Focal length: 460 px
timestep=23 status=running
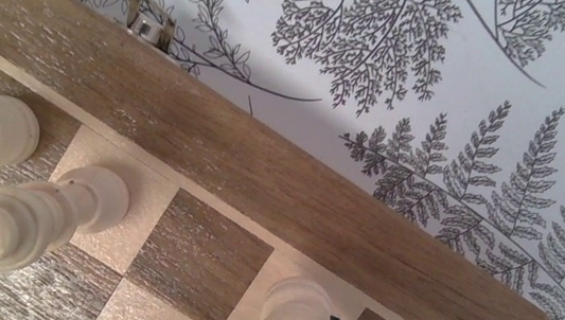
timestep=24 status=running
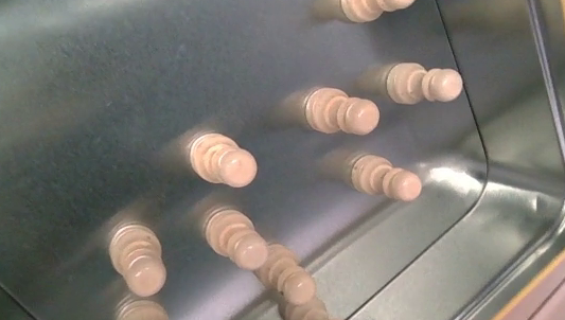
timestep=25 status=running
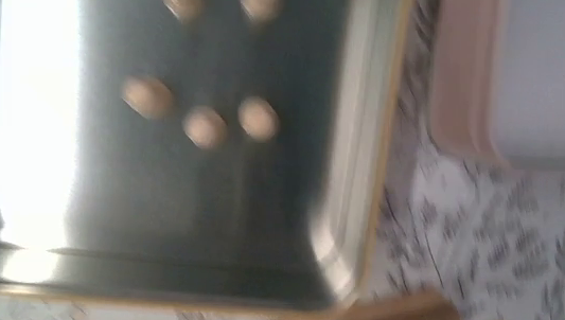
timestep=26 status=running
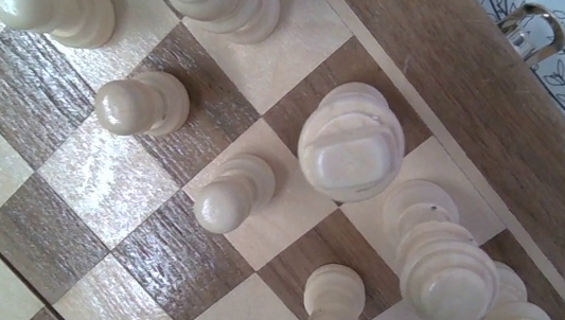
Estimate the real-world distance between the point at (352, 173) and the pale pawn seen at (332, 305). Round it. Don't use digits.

Six centimetres

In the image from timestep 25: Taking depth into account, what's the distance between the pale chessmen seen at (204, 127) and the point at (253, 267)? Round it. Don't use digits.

Seven centimetres

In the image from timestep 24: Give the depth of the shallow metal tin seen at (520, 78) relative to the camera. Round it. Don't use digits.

Seventeen centimetres

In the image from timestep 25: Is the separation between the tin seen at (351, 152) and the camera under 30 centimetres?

Yes

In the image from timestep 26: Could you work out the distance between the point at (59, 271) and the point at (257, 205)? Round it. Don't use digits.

Seven centimetres

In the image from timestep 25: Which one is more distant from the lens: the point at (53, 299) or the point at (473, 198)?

The point at (473, 198)

